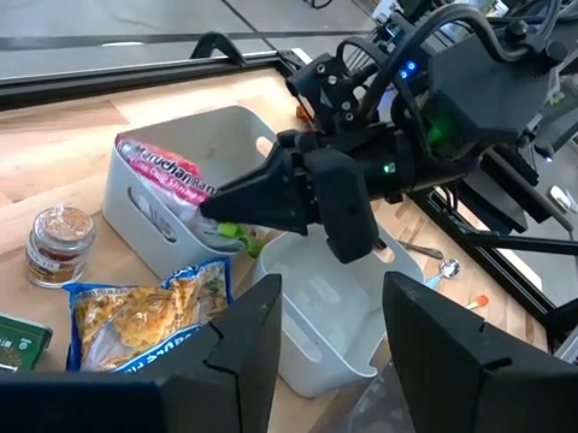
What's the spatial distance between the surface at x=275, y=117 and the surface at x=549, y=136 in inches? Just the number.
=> 55.9
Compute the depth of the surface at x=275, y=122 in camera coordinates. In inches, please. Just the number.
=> 25.1
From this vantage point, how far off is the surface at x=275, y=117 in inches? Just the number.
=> 25.4
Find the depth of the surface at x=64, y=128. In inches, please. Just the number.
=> 15.6
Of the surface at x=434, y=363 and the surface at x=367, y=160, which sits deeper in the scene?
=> surface at x=367, y=160
